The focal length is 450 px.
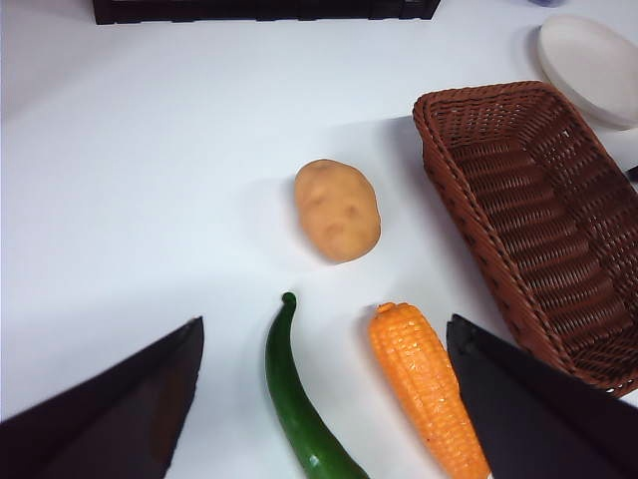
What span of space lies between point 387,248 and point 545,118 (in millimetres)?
231

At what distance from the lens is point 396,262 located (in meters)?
0.411

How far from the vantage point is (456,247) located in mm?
434

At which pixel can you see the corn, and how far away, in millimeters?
(428, 383), 302 millimeters

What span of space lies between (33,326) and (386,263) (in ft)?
0.901

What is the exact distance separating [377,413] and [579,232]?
27.9 centimetres

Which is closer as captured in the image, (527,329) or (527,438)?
(527,438)

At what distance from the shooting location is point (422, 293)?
40.1 cm

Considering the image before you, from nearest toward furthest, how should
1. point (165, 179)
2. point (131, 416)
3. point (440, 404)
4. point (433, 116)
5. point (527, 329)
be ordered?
point (131, 416), point (440, 404), point (527, 329), point (165, 179), point (433, 116)

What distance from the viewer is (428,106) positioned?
416 mm

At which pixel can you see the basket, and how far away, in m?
(538, 221), 0.449 m

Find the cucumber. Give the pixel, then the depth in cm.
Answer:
[300,404], 28.9 cm

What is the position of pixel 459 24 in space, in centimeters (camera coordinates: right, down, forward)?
(18.0, -29.4, 61.9)

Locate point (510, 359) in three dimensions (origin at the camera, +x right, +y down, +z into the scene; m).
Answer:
(0.041, 0.027, 0.101)

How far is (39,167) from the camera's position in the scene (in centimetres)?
36.7

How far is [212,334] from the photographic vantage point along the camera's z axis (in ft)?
1.117

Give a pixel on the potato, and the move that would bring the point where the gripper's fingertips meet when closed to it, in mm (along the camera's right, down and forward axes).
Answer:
(338, 210), offset (9, -50, 213)

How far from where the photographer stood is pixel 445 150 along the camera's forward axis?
39.1 centimetres

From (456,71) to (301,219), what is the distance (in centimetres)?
33.6

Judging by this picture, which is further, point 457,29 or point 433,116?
point 457,29

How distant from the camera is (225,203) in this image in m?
0.396
